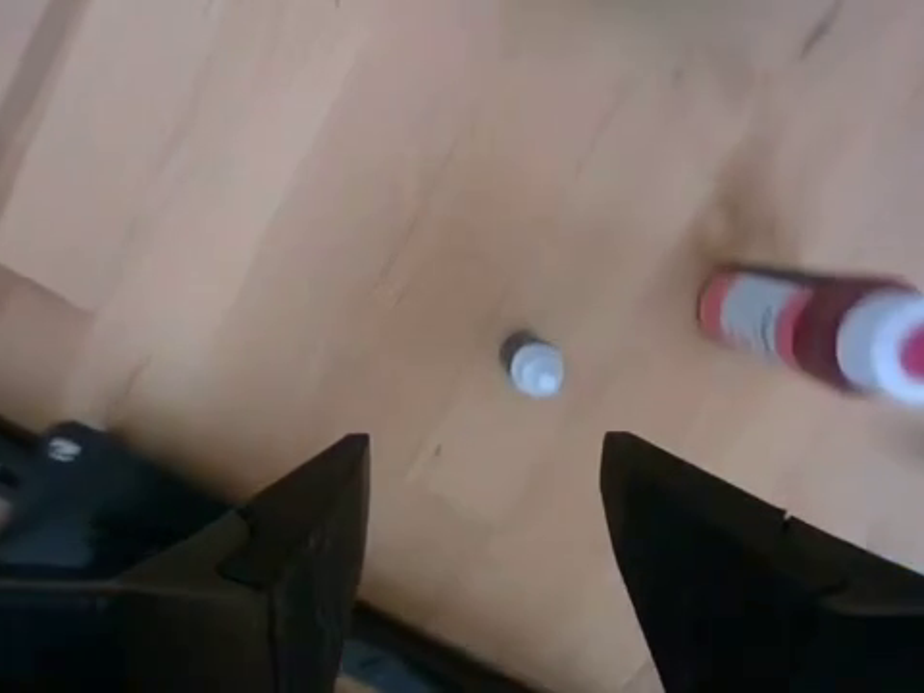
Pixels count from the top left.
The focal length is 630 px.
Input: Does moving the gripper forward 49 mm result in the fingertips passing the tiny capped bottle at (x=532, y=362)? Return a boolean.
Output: false
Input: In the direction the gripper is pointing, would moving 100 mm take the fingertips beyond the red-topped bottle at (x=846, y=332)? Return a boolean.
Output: true
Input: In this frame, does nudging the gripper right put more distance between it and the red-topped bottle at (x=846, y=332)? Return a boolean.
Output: false
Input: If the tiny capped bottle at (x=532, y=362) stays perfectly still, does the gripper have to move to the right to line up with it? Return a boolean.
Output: true
